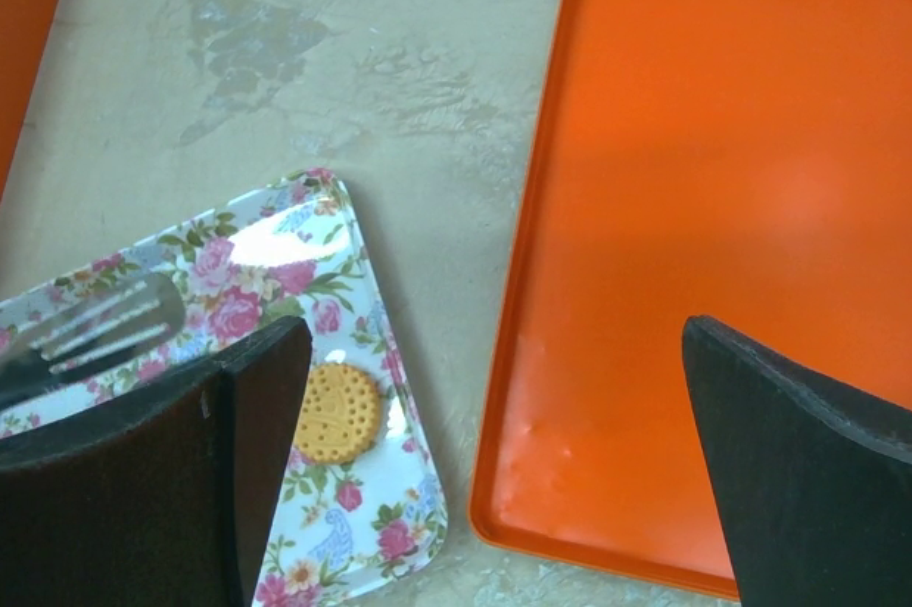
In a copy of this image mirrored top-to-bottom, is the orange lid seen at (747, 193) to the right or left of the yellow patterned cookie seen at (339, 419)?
right
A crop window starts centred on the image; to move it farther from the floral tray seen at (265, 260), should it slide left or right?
right
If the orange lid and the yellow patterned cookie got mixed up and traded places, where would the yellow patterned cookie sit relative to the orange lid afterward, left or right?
right
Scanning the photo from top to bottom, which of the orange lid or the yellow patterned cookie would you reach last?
the yellow patterned cookie
